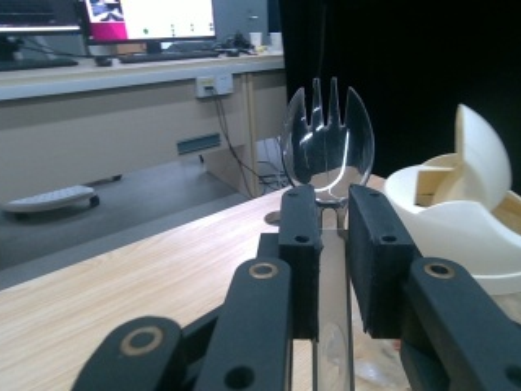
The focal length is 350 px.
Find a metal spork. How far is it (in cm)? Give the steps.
Pixel: (326, 150)
Endpoints: (285, 127), (370, 170)
Apparent size = √((370 - 285)² + (170 - 127)²) = 95 px
Actual size ≈ 2.8 cm
Depth = focal length × actual size / apparent size = 350 × 2.8 / 95 = 10.3 cm
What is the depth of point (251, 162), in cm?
178.4
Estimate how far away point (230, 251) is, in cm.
48.7
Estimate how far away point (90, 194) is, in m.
1.792
